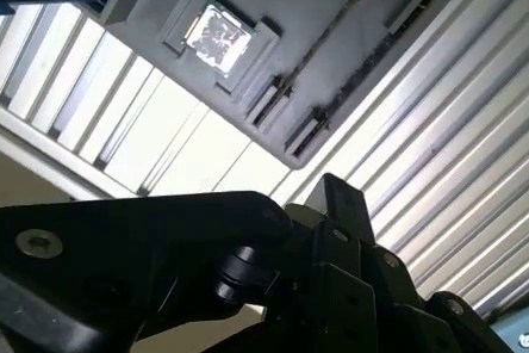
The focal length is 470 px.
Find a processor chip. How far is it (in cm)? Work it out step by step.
Pixel: (219, 37)
Edges: (195, 20), (241, 56)
Apparent size = sqrt((241 - 195)**2 + (56 - 20)**2) = 58 px
True size ~ 3.7 cm
Distance = focal length * true size / apparent size = 470 * 3.7 / 58 = 30.0 cm
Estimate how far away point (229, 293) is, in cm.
10.6
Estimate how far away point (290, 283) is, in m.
0.11
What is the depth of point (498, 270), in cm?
41.9
